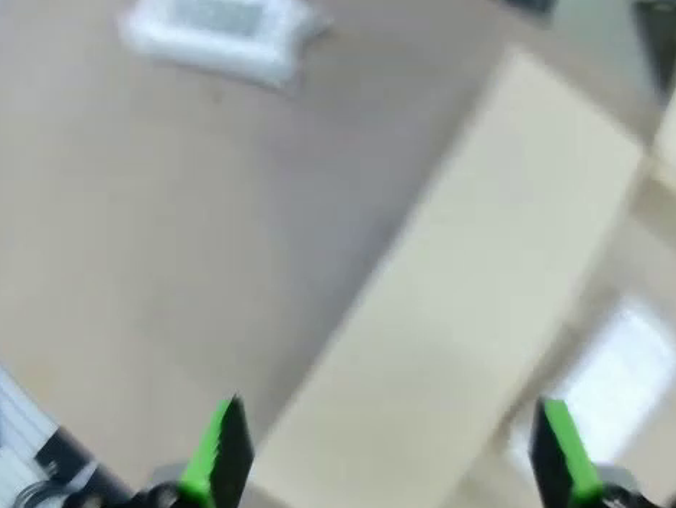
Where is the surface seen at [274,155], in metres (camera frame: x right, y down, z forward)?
(-0.058, -0.089, 0.465)

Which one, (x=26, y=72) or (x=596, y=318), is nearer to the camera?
(x=596, y=318)

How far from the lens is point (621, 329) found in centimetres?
37.0

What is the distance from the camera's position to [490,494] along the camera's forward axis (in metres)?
0.41

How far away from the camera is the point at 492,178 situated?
1.068 ft

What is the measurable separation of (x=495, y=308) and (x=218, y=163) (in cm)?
28.1

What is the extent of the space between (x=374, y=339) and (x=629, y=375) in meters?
0.22

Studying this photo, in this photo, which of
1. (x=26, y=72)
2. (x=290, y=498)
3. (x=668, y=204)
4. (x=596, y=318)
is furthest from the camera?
(x=26, y=72)

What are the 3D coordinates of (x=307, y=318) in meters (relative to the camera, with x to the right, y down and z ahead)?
(-0.026, 0.055, 0.447)

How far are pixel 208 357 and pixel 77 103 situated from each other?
0.981 feet

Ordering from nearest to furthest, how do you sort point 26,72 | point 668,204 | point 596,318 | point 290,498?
1. point 290,498
2. point 668,204
3. point 596,318
4. point 26,72

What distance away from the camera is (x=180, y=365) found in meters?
0.45

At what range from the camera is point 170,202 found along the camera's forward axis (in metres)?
0.47

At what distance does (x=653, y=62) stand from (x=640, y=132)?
1160mm

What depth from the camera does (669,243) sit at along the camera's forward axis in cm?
42.6

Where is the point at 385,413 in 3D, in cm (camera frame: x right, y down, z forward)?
(2.9, 10.0, 31.8)

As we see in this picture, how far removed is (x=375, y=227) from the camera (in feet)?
1.48

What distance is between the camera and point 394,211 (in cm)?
45.2

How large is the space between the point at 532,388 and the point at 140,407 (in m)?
0.35

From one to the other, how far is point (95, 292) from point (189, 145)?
0.547 feet

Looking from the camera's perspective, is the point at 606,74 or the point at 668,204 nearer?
the point at 668,204

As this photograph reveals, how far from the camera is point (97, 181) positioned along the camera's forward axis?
47.8cm

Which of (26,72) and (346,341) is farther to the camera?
(26,72)
